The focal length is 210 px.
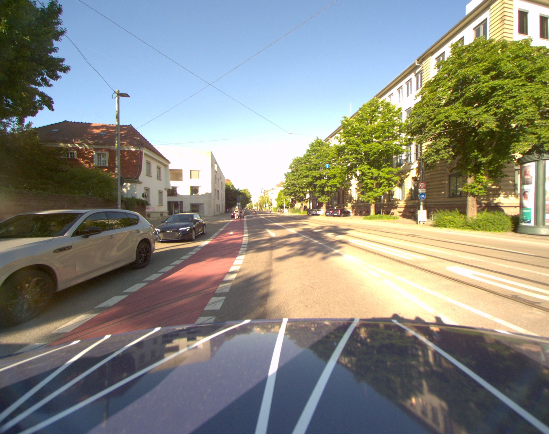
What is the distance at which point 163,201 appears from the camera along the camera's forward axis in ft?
95.2

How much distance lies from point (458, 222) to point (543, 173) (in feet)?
17.5

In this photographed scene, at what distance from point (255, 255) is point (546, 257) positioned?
9.71 meters

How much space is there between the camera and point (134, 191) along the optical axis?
21.9 m

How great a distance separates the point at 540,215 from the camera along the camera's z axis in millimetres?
10486

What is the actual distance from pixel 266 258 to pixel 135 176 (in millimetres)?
20096

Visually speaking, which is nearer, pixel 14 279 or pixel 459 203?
pixel 14 279

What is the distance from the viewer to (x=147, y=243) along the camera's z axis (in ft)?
21.1

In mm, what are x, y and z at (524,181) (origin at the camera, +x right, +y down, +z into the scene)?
(14000, -1996, 11039)

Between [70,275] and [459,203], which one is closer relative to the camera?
[70,275]

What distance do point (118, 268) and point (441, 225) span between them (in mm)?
18974

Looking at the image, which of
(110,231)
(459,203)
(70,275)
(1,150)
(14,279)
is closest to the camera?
(14,279)

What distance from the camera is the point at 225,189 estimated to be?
7224 cm

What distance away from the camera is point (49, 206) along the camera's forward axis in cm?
1148

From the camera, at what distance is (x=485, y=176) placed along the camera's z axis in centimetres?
1298

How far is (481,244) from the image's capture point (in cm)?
895

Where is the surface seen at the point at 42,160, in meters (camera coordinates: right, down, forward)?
(-13.26, -3.23, 12.87)

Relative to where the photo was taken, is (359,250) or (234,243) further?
(234,243)

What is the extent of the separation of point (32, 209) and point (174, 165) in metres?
35.9

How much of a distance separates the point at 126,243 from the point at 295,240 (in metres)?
7.17

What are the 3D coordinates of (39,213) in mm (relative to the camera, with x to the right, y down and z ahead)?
(-11310, -172, 10914)

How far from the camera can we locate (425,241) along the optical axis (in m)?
9.88

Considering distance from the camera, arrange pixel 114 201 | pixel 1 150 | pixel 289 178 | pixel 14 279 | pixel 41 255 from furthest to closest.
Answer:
1. pixel 289 178
2. pixel 114 201
3. pixel 1 150
4. pixel 41 255
5. pixel 14 279
